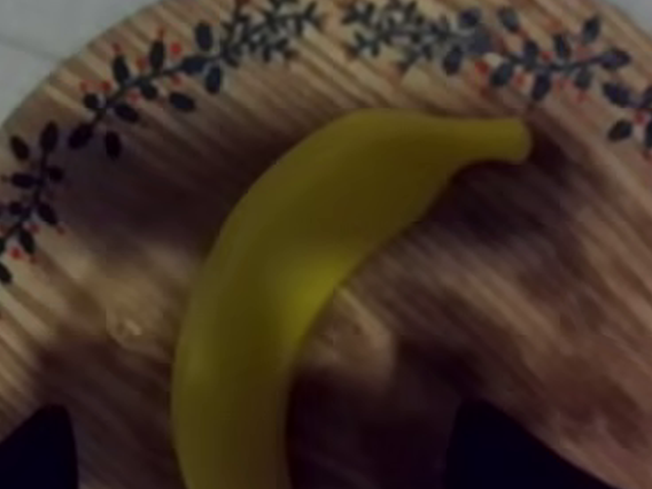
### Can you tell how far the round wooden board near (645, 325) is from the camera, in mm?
213 millimetres

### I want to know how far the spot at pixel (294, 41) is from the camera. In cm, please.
20.4 centimetres

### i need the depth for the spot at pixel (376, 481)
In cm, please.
23.6 centimetres

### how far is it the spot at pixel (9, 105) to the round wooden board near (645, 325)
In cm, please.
23.4 centimetres

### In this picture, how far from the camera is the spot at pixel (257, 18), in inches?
8.0 inches

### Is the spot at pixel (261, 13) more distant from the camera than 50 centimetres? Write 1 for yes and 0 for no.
0

